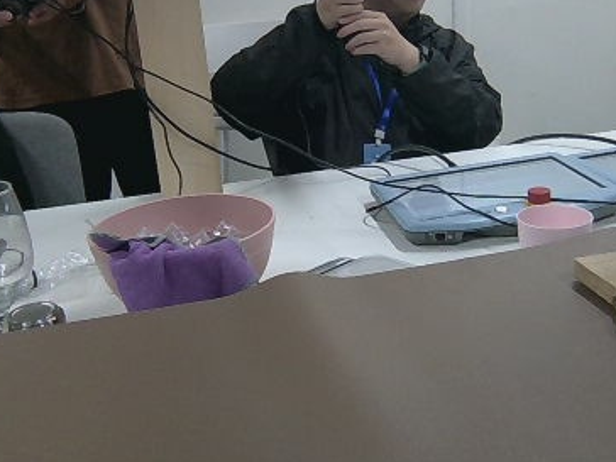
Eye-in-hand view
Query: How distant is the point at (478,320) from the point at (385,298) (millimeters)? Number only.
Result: 77
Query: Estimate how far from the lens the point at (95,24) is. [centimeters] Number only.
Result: 142.8
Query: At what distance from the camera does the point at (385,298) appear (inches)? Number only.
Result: 23.6
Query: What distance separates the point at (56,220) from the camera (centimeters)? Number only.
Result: 119.3
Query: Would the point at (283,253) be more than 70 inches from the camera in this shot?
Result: no
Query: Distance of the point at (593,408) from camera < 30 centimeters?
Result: no
